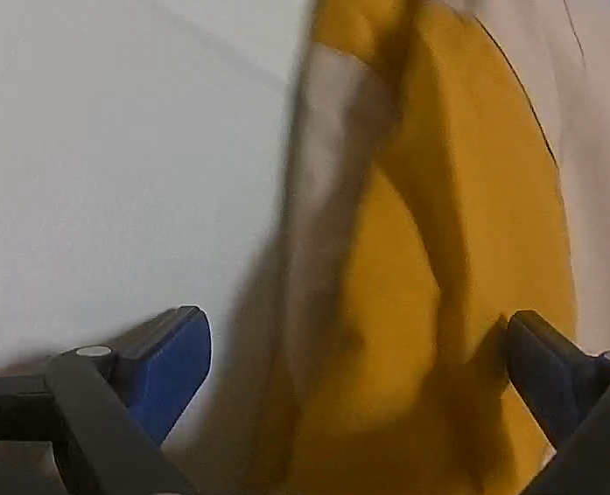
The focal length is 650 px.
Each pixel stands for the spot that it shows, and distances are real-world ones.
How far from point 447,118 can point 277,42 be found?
0.07 m

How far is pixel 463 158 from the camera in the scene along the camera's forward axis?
0.526ft

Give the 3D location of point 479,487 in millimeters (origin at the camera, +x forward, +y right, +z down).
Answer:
(139, 39, 56)

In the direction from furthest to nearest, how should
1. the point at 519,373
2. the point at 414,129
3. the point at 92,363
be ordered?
the point at 414,129 > the point at 519,373 > the point at 92,363

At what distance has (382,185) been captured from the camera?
16.3 centimetres

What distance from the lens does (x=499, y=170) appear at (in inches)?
6.57

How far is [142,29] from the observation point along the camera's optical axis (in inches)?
6.51

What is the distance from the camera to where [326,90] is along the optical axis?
0.620ft

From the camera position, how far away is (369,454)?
0.455 feet

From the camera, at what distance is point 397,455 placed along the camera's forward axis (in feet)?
0.46

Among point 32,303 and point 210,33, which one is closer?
point 32,303

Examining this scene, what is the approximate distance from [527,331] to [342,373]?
4.2cm

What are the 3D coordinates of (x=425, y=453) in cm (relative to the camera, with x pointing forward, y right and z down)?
(14.0, 2.6, 4.7)

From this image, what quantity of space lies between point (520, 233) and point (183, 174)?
0.298 feet

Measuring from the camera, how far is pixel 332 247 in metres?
0.18

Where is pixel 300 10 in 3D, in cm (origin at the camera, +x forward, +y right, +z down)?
(20.5, -0.2, -7.9)

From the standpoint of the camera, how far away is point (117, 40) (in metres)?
0.16

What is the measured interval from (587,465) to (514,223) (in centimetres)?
10.3

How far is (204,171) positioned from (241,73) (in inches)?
1.34

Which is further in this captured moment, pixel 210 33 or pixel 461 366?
pixel 210 33

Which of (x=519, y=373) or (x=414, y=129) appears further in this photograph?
(x=414, y=129)

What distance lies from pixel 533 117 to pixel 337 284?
0.249ft

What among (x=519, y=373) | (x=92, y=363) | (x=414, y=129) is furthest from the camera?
(x=414, y=129)
